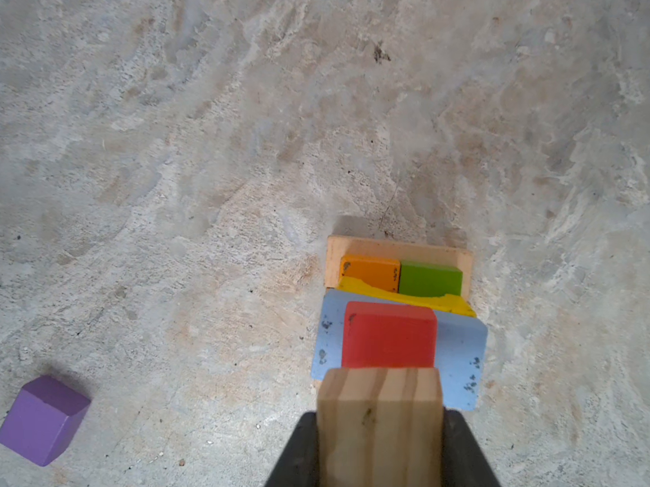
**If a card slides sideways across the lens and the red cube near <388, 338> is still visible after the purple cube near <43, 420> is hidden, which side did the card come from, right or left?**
left

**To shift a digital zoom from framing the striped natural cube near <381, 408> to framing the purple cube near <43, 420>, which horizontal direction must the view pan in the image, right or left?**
left

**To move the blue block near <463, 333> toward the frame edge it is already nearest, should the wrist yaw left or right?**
left

